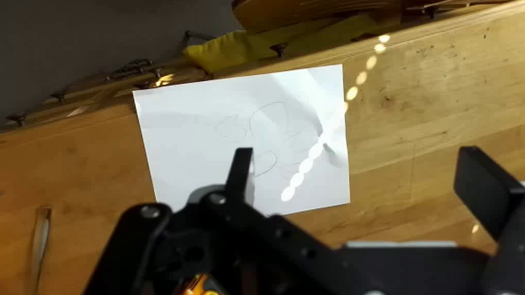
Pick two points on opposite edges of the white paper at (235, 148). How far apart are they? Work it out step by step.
Physical size: about 27.7 cm
Endpoints: (147, 160), (345, 135)
Apparent size = sqrt((345 - 147)^2 + (160 - 135)^2) = 200 px
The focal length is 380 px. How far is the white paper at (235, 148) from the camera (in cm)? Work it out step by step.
Distance = focal length * physical size / apparent size = 380 * 27.7 / 200 = 52.6 cm
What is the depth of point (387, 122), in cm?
56.1
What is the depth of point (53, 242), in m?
0.51
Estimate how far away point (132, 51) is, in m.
1.16
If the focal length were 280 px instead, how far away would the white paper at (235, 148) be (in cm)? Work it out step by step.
Distance = focal length * physical size / apparent size = 280 * 27.7 / 200 = 38.8 cm
